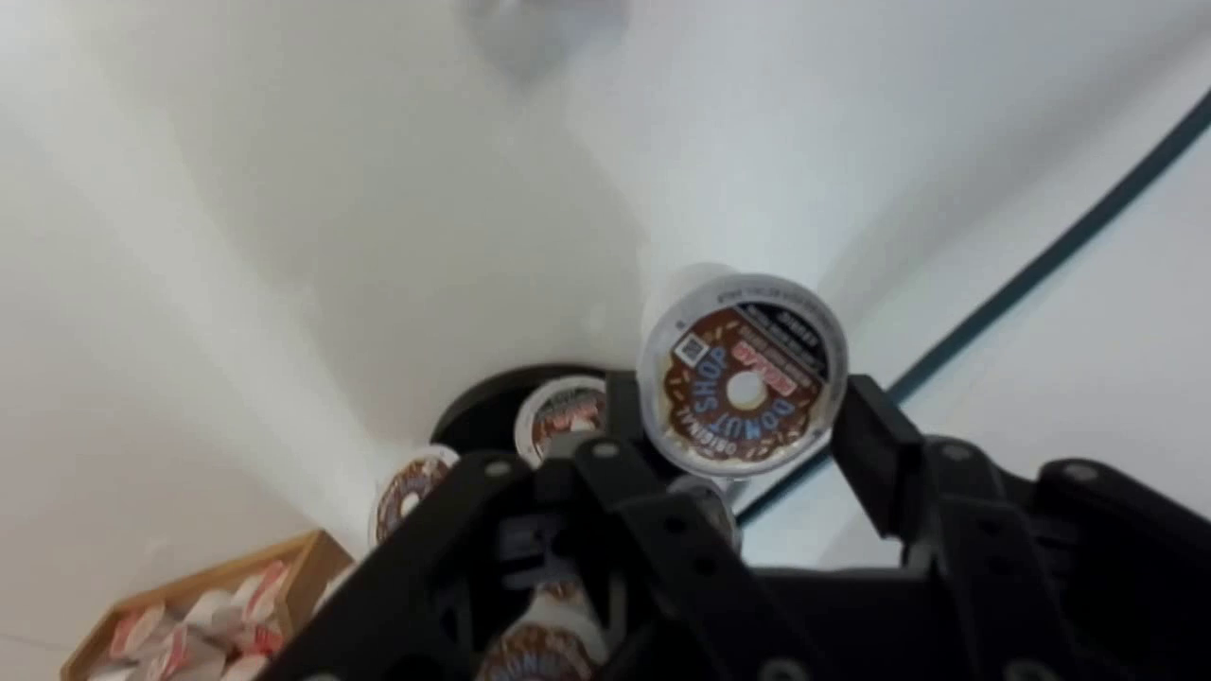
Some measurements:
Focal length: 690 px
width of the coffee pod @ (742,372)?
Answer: It measures about 4.8 cm.
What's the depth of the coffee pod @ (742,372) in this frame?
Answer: It's 15.7 cm away.
